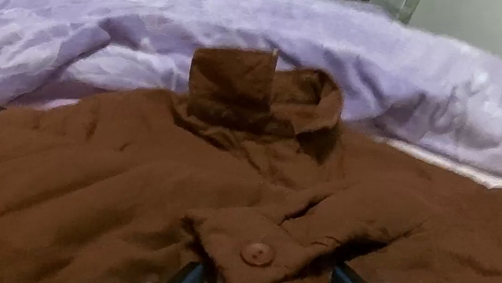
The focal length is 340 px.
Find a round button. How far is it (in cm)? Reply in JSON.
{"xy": [258, 252], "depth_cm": 14.4}
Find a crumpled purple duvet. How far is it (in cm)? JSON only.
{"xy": [125, 25], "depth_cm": 32.2}
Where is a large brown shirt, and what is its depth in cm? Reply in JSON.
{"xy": [79, 186], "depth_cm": 17.9}
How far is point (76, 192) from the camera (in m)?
0.172
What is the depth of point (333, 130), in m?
0.309
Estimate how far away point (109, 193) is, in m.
0.175
